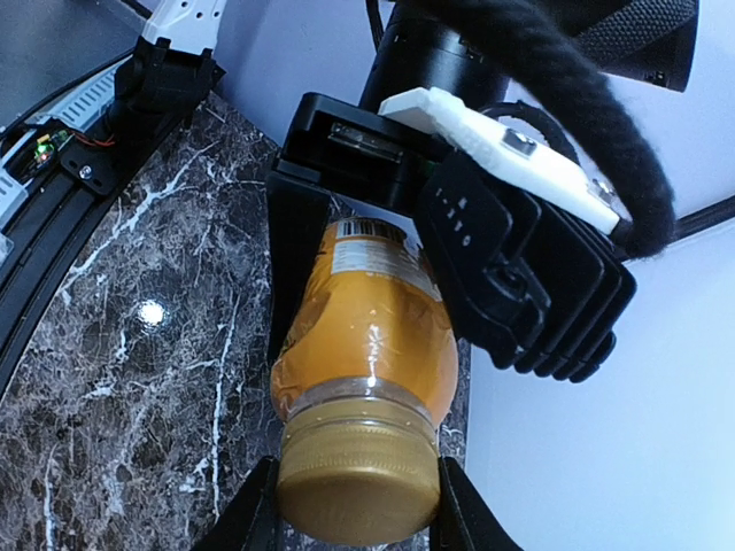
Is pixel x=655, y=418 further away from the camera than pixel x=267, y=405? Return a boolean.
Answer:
True
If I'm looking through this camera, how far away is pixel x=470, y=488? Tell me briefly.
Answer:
3.0 inches, roughly.
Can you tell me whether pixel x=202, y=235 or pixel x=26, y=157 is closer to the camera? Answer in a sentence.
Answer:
The nearer one is pixel x=26, y=157.
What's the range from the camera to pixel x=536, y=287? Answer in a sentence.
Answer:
It's about 2.3 inches away.
